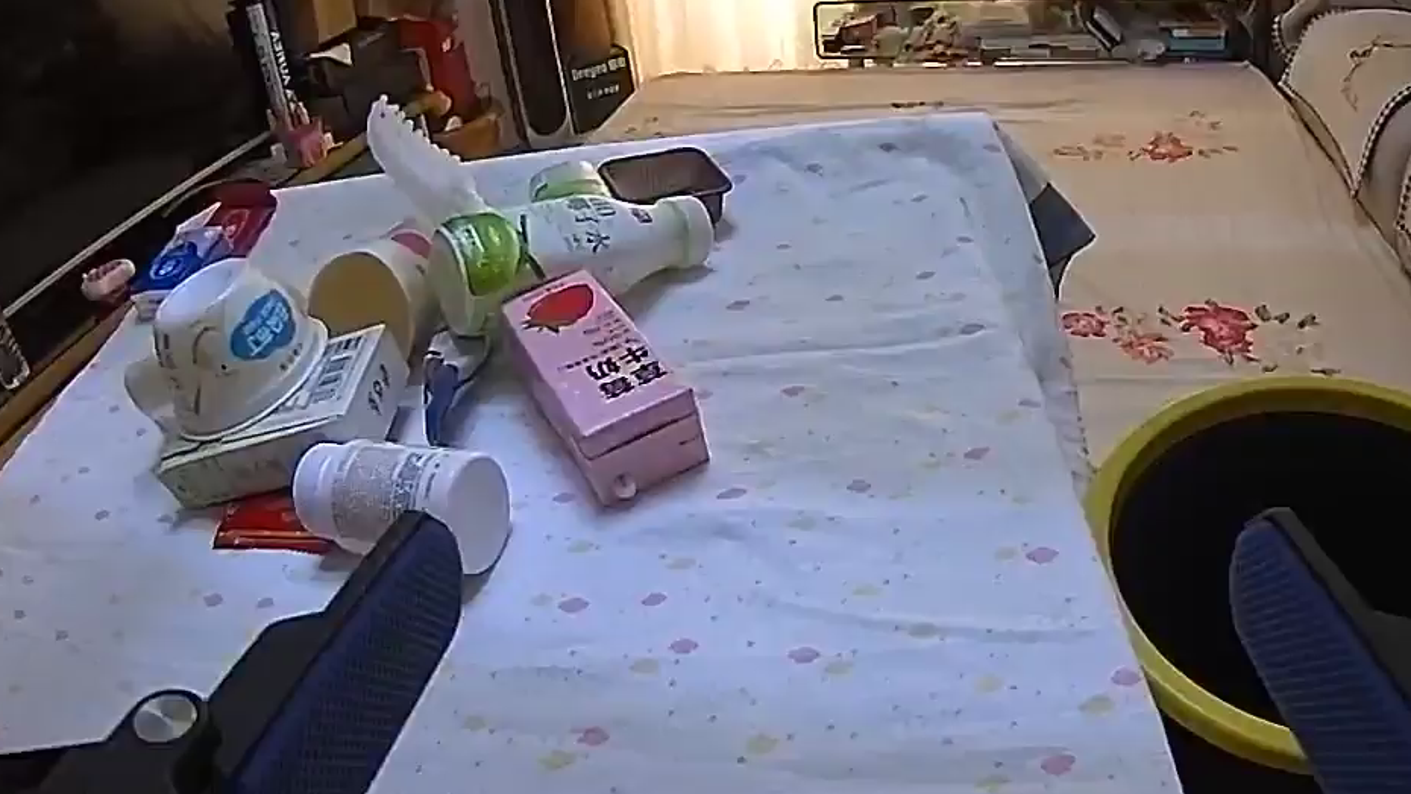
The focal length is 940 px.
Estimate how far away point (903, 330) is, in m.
0.446
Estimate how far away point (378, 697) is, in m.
0.081
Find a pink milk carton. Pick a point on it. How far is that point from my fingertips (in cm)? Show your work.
Where the fingertips would meet: pixel (852, 518), depth ≈ 12.9 cm
Pink milk carton: pixel (628, 422), depth ≈ 34.7 cm
Ahead = object depth - fingertip depth = 34.7 - 12.9 = 21.8 cm
Right of the fingertips ≈ -8.4 cm
Down from the fingertips ≈ 2.5 cm
Distance = sqrt(ahead^2 + right^2 + down^2) = sqrt(21.8^2 + (-8.4)^2 + 2.5^2) = 23.5 cm
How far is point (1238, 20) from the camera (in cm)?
245.1
